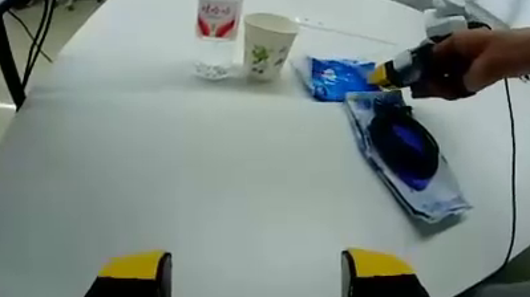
Query: the white paper cup broader than 10 centimetres
Answer yes or no.
Result: no
Query: Depth of the white paper cup from the viewer, in centimeters?
Result: 33.3
